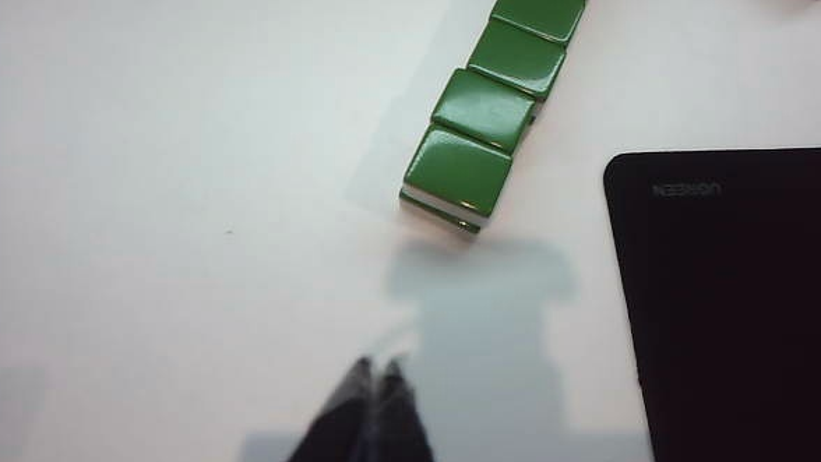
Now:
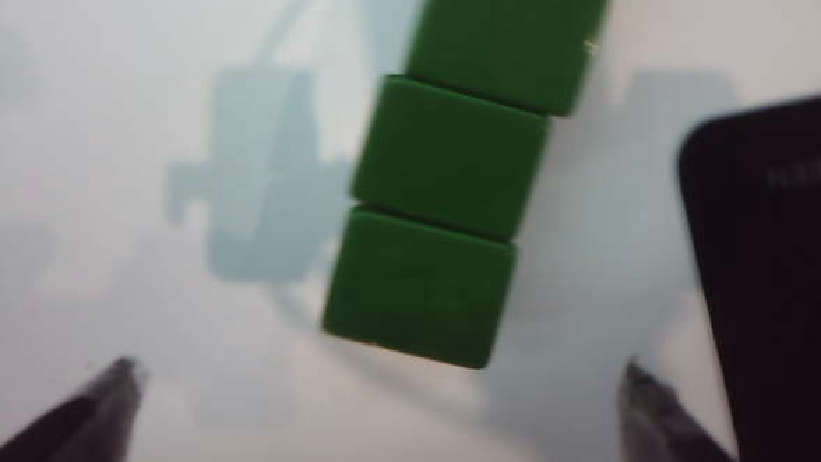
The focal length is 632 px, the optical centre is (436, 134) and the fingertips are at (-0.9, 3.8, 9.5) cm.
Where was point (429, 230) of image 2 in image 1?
[469, 142]
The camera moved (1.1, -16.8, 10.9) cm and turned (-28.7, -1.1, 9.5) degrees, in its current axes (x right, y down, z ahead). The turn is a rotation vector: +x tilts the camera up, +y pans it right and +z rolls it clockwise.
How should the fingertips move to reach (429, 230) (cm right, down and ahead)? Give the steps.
Same point in image 1: (469, 142)
Lens distortion: small
With the camera's turn undone = (469, 142) rotated by (28.7, 1.1, -9.5) degrees = (458, -208)
Shift in y = -208 - 230 = -438 px
Pixels from centre = -208 - 134 = -342 px
Depth = (focal length × move down - pixels from centre × move ahead) / shift = (632 × (-16.8) - (-342) × 10.9) / (-438) = (-10617.6 - (-3727.8)) / (-438) = -6889.8 / (-438) = 15.7 cm
Right of the camera = (x - centre x) × depth / focal length = (429 - 436) × 15.7 / 632 = -0.2 cm
Down from the camera = (y - centre y) × depth / focal length = (230 - 134) × 15.7 / 632 = 2.4 cm
Offset = (right, down, depth) - fingertips = (-0.2, 2.4, 15.7) - (-0.9, 3.8, 9.5) = (0.7, -1.4, 6.2) cm
Would closing now pinch that exact spot? no
